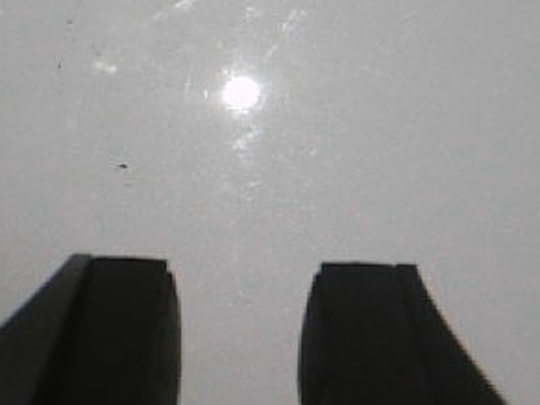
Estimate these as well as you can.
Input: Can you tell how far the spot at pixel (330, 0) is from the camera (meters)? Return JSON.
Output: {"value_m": 0.35}
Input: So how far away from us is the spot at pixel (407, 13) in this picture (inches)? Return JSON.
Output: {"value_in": 14}
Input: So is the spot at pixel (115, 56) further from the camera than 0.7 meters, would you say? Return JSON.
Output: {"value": false}
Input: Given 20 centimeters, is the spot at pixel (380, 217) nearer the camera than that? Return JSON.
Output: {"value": false}
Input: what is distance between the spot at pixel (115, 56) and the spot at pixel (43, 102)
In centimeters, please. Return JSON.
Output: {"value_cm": 3}
